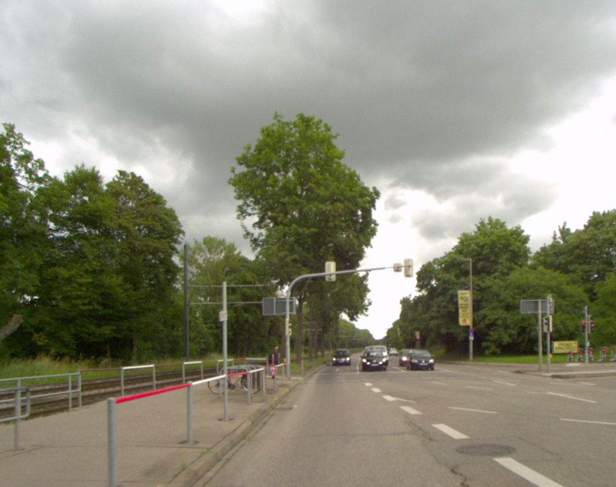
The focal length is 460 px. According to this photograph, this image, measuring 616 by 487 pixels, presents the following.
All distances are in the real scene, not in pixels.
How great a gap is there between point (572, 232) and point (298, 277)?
1591 inches

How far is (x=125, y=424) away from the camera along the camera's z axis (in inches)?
383

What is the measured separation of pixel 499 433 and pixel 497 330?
41349 millimetres

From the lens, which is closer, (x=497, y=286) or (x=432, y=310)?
(x=497, y=286)

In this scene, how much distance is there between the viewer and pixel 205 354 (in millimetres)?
51120

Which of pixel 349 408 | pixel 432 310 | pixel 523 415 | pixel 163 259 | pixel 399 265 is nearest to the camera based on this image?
pixel 523 415

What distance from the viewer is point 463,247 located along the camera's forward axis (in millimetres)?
54666

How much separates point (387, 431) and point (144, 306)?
28479 millimetres

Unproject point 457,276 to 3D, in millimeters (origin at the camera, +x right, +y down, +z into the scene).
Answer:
(17118, 3637, 52272)

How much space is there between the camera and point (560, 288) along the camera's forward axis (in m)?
45.8

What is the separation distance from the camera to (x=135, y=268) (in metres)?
32.7

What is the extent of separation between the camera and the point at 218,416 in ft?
35.6

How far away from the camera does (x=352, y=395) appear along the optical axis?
15.6 metres

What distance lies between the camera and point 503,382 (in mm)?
16706

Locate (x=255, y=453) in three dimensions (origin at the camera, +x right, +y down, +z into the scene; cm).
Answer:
(-90, 347, 732)

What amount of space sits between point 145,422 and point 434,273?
5433 cm

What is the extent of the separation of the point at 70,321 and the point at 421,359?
73.7 ft

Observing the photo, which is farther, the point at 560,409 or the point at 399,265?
the point at 399,265

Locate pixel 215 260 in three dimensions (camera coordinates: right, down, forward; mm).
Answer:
(-11458, 2441, 60945)

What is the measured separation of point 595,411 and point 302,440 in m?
6.45

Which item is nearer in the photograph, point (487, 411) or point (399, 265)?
point (487, 411)

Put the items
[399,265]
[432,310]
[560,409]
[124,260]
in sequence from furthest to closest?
[432,310] → [124,260] → [399,265] → [560,409]

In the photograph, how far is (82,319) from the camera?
31553 millimetres
